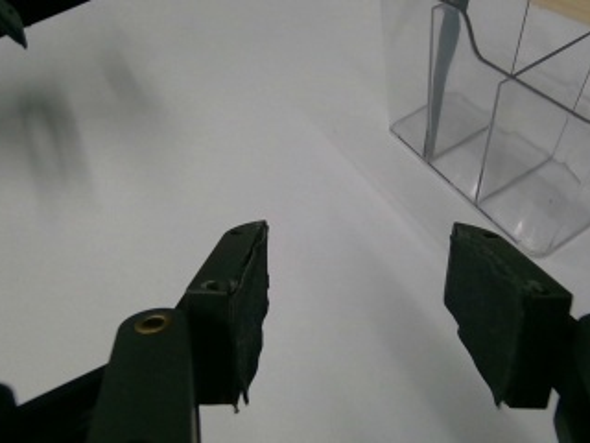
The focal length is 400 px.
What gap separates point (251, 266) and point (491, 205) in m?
0.166

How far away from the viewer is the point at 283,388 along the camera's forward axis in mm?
186

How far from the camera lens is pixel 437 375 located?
0.172m

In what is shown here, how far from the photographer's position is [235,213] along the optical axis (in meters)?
0.256

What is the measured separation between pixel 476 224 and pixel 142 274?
19.5cm

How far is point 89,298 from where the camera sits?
246mm

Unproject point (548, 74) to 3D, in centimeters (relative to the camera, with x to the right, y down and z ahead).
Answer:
(10.8, -6.3, 16.4)

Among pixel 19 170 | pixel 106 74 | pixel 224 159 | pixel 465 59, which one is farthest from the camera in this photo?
pixel 106 74

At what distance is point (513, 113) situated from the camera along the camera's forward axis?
154 mm

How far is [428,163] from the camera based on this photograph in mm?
241

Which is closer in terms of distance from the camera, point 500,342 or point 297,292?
point 500,342

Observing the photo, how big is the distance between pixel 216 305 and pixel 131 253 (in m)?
0.208

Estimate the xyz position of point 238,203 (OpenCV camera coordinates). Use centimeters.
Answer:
(-3.6, -1.1, 26.0)

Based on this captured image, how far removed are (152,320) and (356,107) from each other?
24.8 cm

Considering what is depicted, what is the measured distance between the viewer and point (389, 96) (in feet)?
0.799

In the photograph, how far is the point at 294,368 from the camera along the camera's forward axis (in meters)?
0.190

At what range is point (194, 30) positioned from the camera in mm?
412

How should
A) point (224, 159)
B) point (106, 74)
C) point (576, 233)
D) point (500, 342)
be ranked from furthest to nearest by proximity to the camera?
point (106, 74) > point (224, 159) > point (576, 233) > point (500, 342)

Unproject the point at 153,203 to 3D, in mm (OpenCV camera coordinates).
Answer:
(-96, -12, 279)

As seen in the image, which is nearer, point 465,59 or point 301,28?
point 465,59

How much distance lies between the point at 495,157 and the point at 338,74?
17.0 centimetres

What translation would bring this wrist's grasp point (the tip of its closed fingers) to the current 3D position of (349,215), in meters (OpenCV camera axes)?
(0.016, -0.010, 0.122)

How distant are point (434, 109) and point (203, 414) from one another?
0.617ft

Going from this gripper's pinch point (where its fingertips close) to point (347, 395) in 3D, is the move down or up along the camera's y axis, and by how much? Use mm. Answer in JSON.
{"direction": "down", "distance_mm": 71}

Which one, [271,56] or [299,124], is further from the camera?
[271,56]

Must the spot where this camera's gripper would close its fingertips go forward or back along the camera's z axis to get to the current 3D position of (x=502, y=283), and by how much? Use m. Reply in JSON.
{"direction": "back", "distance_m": 0.039}

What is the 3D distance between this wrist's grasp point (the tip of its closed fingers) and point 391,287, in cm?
9.9
